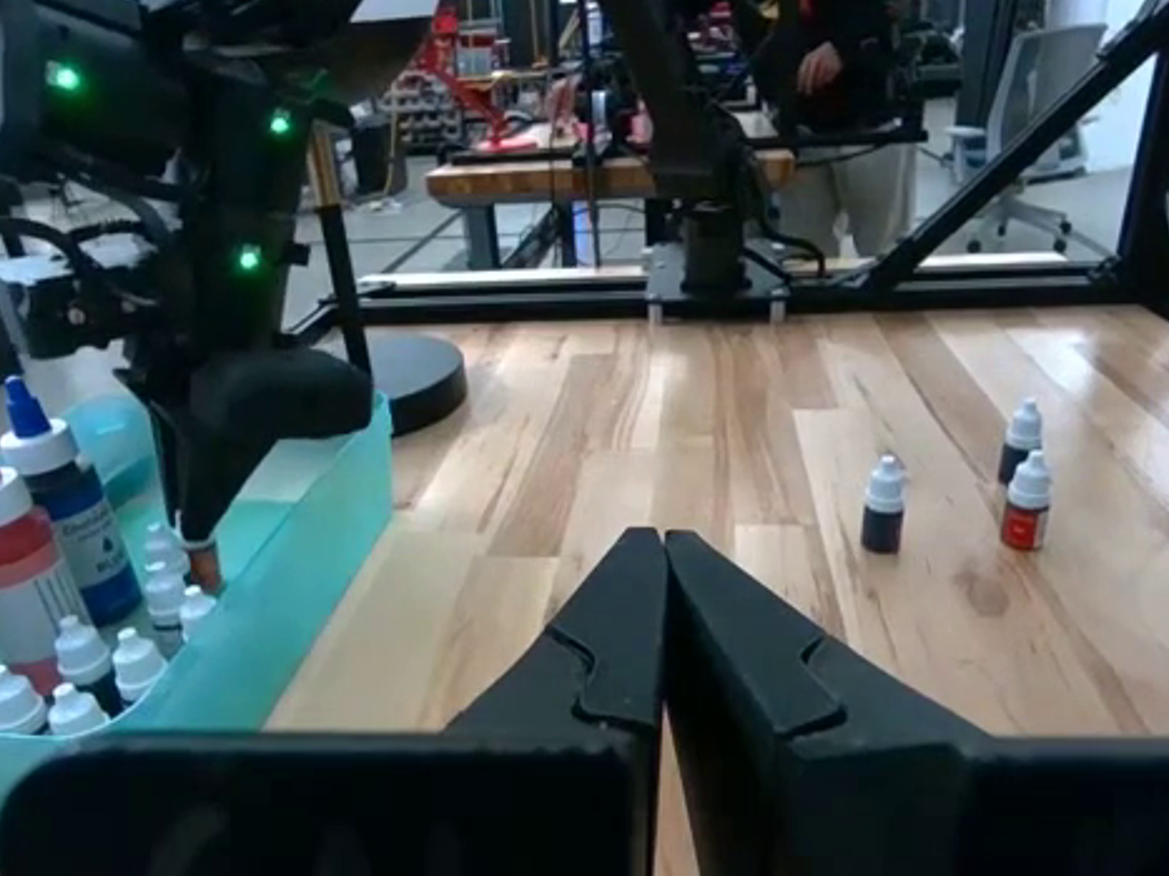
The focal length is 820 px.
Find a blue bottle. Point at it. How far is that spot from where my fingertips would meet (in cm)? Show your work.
Where the fingertips would meet: pixel (673, 574), depth ~ 11.0 cm
Blue bottle: pixel (36, 445), depth ~ 34.6 cm
Forward = object depth - fingertip depth = 34.6 - 11.0 = 23.6 cm
Right of the fingertips ~ -25.2 cm
Down from the fingertips ~ -1.3 cm
Total distance = sqrt(forward**2 + right**2 + down**2) = sqrt(23.6**2 + (-25.2)**2 + (-1.3)**2) = 34.5 cm
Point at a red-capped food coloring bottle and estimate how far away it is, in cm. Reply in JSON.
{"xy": [3, 540], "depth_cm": 31.0}
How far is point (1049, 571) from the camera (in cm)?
37.5
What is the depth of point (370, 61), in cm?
46.8
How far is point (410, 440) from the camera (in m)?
0.55
